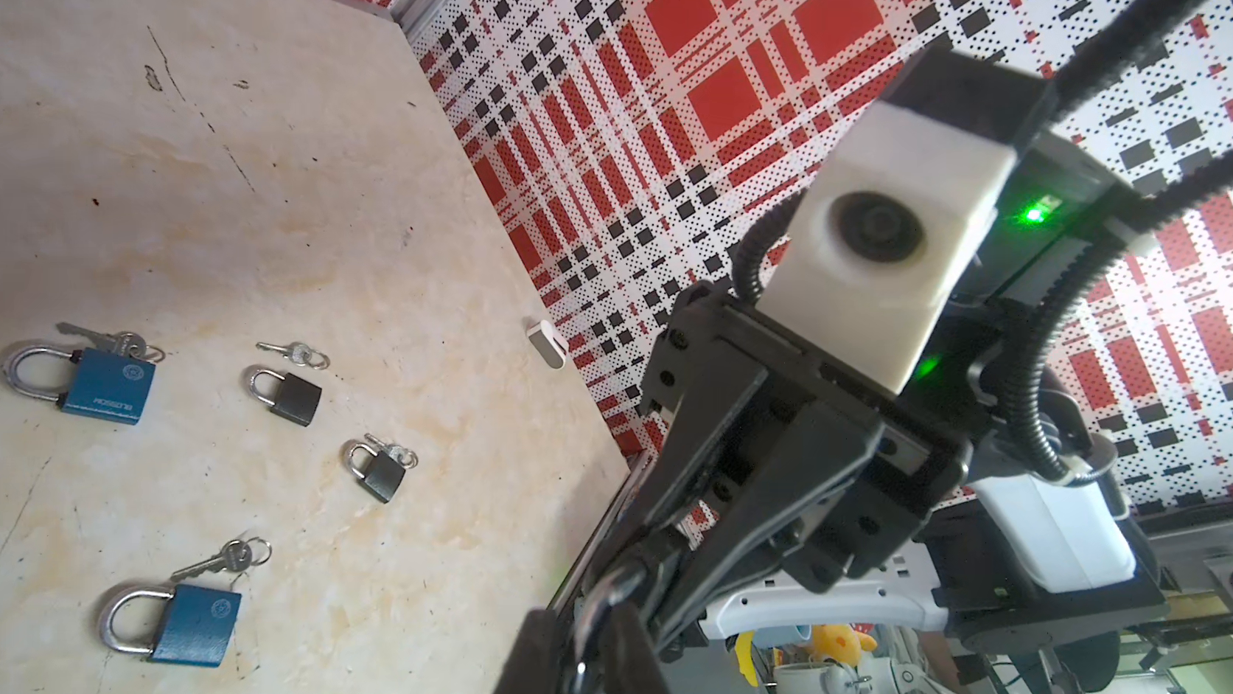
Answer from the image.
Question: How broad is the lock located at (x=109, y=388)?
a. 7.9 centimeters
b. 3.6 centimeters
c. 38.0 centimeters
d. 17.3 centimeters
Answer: b. 3.6 centimeters

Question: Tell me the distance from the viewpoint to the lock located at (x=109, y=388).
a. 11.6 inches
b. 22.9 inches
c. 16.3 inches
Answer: a. 11.6 inches

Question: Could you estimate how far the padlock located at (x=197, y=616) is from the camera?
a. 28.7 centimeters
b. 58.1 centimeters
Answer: a. 28.7 centimeters

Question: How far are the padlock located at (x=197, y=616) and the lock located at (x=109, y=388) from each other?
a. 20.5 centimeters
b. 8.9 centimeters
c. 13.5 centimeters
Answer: c. 13.5 centimeters

